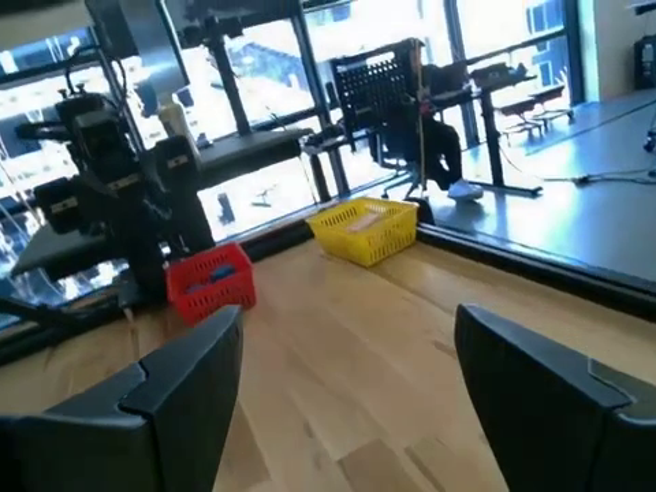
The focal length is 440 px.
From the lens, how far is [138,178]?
52.5 cm

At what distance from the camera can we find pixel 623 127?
402.4 cm

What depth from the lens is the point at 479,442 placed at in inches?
11.97

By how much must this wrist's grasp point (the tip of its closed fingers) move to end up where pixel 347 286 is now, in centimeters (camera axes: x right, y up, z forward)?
(1.9, -3.3, 46.5)

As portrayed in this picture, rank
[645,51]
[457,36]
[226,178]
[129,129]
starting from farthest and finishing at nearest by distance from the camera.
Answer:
1. [645,51]
2. [457,36]
3. [226,178]
4. [129,129]

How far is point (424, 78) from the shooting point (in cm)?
286.3

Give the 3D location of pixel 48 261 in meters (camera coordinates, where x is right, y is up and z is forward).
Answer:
(-0.622, -0.035, 0.958)

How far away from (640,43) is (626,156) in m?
2.067

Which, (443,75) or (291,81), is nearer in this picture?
(443,75)

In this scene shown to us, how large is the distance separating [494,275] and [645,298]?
0.150m

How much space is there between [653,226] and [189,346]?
279.2cm

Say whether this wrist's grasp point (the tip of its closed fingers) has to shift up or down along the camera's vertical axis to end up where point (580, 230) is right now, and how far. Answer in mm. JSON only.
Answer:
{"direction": "up", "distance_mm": 104}

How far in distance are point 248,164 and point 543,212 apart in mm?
2276

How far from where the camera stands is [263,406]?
1.290 feet

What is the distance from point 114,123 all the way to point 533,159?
3924 millimetres

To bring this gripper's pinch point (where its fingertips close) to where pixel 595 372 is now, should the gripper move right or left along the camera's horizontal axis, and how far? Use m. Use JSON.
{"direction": "right", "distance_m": 0.036}

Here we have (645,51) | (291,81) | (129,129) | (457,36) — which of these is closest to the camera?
(129,129)

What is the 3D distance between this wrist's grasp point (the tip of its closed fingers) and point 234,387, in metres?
0.032

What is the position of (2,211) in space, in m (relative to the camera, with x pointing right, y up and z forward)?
(-2.123, 0.227, 2.788)

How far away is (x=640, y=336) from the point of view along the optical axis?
35.8 cm

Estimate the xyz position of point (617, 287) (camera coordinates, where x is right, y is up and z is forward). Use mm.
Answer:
(258, -37, 404)

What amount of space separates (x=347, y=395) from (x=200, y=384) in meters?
0.323

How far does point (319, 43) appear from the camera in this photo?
3248mm

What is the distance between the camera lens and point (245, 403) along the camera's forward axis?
1.316 feet

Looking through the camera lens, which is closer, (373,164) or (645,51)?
(373,164)

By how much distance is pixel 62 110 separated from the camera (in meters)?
0.558

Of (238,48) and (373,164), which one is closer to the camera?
(238,48)
